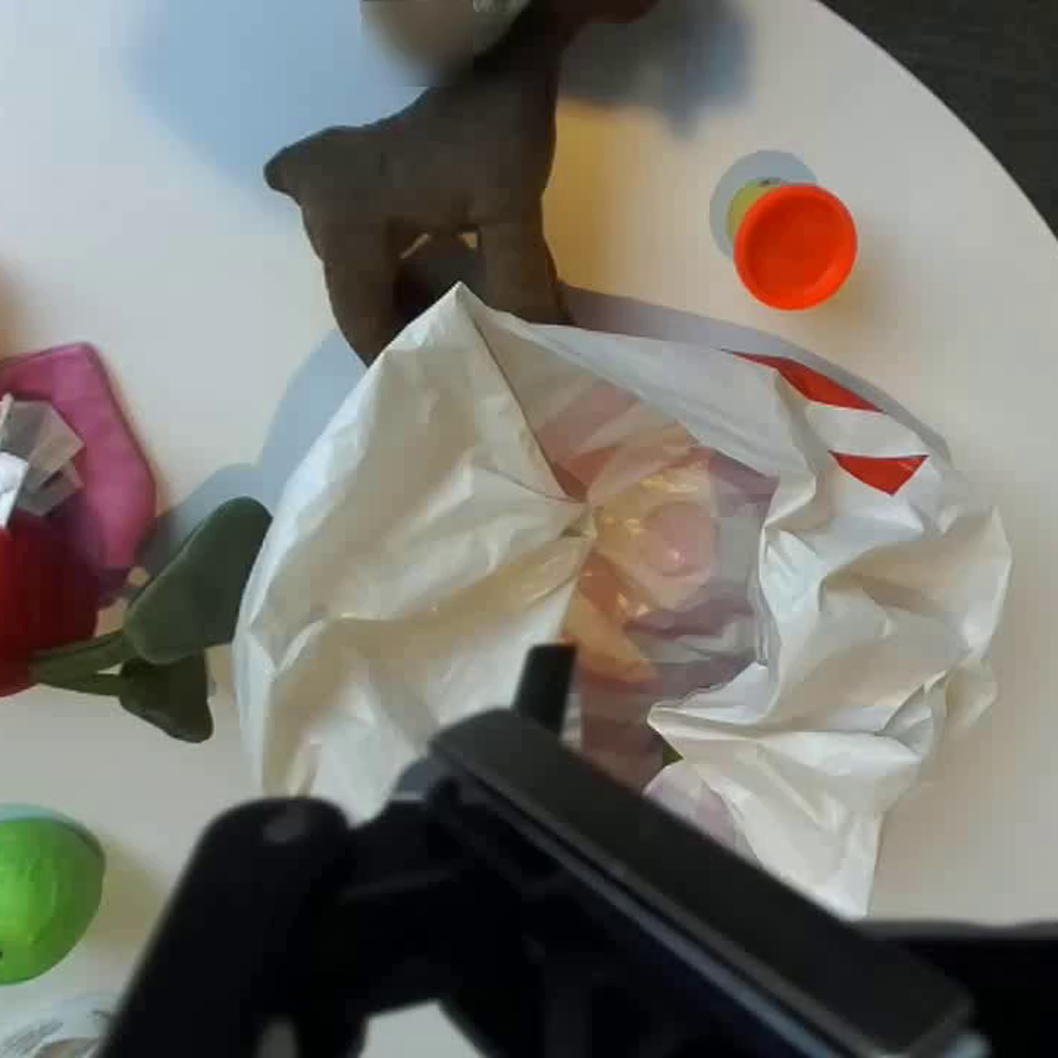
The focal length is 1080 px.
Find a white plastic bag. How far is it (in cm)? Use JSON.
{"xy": [384, 573], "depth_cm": 44.4}
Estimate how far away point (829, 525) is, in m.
0.474
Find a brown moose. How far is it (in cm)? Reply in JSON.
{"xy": [443, 182], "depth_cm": 41.0}
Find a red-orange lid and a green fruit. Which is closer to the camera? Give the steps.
Red-orange lid: at (795, 244), depth ≈ 45.4 cm
Green fruit: at (18, 900), depth ≈ 54.4 cm
Depths: 45.4 < 54.4
Closer: red-orange lid
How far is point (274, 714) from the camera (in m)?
0.420
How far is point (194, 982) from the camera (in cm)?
8.1
